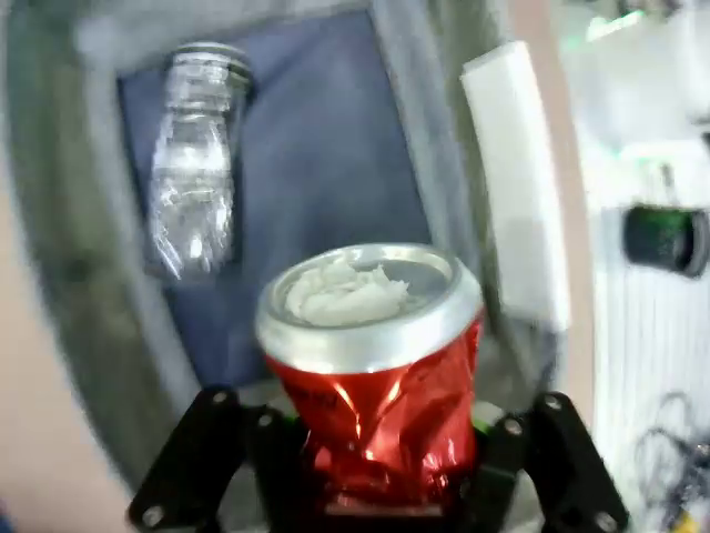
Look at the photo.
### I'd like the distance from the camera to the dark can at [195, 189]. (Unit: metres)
0.182

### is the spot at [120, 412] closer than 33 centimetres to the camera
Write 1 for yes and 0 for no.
1

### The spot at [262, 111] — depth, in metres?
0.217

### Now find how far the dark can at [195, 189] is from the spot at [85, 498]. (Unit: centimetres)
28.9

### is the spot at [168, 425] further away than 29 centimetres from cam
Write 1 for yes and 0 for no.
0

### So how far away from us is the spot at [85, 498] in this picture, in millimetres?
252

